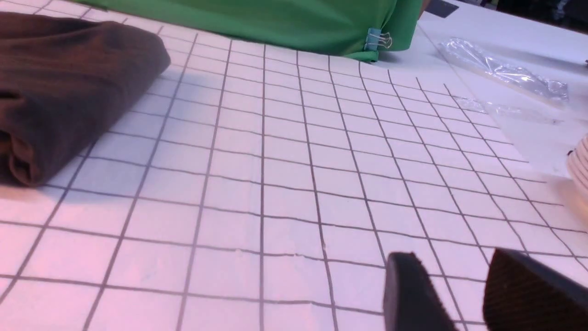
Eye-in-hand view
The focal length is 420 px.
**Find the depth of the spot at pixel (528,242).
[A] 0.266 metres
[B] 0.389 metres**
[B]

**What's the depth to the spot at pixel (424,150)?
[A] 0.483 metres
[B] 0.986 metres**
[A]

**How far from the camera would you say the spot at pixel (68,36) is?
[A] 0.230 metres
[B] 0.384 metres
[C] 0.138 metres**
[B]

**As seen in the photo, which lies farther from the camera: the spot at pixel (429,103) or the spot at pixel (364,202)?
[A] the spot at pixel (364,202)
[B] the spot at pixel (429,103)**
[B]

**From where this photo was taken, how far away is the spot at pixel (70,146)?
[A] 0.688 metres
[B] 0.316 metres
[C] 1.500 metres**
[B]

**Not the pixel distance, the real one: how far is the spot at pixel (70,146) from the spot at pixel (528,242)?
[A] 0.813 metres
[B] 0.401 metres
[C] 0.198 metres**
[B]

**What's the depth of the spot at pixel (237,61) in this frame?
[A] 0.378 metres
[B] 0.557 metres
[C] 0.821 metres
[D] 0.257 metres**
[B]

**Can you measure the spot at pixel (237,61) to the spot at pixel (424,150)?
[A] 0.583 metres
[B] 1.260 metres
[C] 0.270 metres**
[C]

